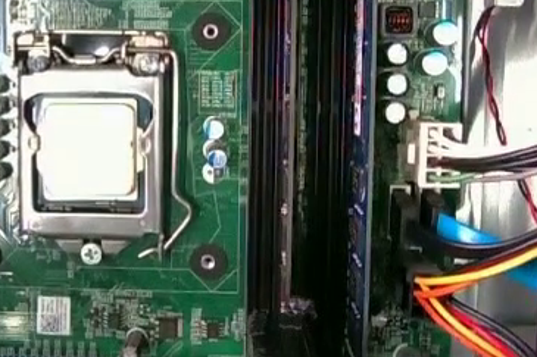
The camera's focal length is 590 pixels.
How wide does the CPU socket measure (cm)? No need to be exact. Answer in JSON. Answer: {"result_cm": 5}
What would the CPU socket measure tip to tip (cm)? No need to be exact. Answer in JSON. Answer: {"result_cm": 7}
Camera distance of the CPU socket (cm)? No need to be exact. Answer in JSON. Answer: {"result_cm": 18}
